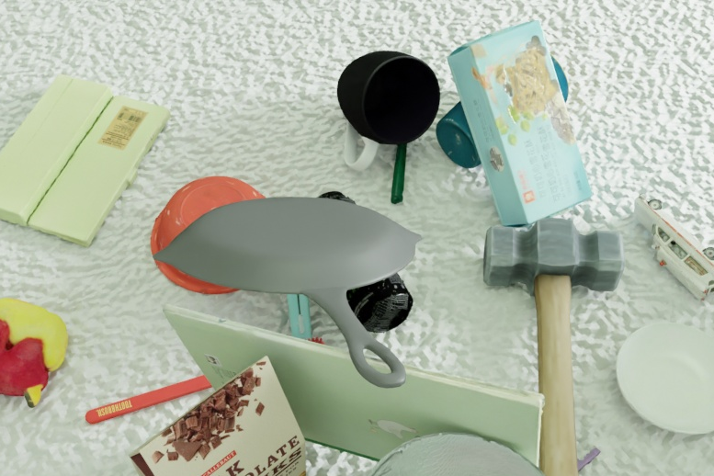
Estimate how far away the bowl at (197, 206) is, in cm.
79.0
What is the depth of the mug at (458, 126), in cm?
84.1
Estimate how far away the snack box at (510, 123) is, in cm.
78.2
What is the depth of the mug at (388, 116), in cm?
83.8
